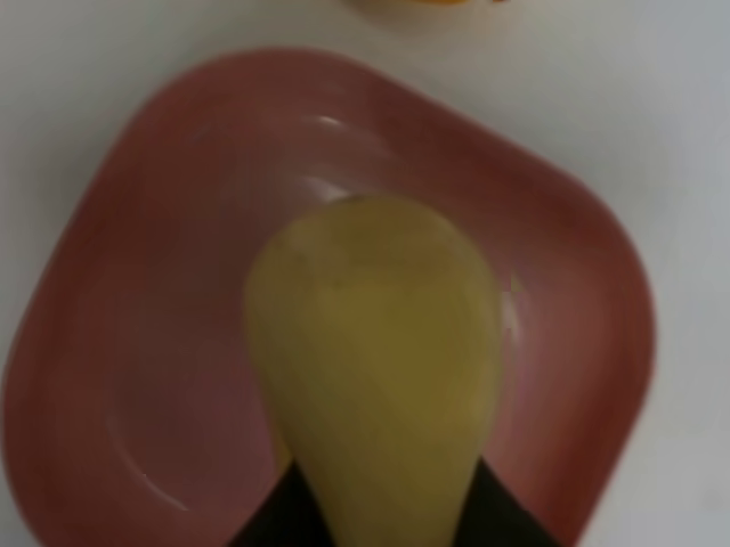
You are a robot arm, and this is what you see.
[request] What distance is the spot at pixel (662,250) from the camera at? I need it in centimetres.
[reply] 20.9 centimetres
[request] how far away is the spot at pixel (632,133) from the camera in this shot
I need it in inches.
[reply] 8.2 inches
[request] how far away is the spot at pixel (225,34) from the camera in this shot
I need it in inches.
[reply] 8.4 inches
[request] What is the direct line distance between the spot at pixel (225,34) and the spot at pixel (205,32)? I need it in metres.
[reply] 0.006 metres
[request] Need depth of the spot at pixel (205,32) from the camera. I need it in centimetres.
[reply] 21.2 centimetres
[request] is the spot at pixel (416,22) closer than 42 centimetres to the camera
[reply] yep
